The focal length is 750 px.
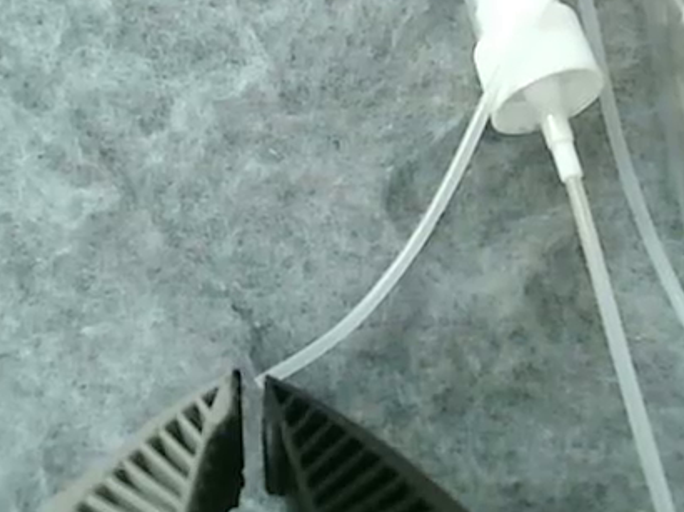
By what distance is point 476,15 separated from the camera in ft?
0.535

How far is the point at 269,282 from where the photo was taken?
15.6 centimetres

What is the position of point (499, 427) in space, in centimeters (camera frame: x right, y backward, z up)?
(3.1, -14.7, -3.4)

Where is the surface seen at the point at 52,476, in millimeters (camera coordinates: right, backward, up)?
(-58, -146, -44)

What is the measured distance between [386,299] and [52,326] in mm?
69

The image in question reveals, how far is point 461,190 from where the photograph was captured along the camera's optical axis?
16.0 centimetres

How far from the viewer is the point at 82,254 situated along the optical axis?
6.22 inches

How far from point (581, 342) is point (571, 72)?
52 mm

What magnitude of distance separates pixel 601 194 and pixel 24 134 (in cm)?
12.4

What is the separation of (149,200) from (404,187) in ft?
0.178

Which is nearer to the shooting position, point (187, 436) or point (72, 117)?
point (187, 436)

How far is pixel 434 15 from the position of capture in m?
0.170

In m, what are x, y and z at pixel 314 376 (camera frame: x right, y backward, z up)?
(-0.006, -0.151, -0.024)

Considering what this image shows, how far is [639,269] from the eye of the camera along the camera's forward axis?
0.509ft

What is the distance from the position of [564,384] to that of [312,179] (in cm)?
6.7

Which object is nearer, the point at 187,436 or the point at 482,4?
the point at 187,436

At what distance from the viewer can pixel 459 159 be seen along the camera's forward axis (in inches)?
6.35

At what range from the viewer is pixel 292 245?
157mm

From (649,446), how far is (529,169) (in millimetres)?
60

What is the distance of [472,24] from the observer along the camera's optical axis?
16.8 cm
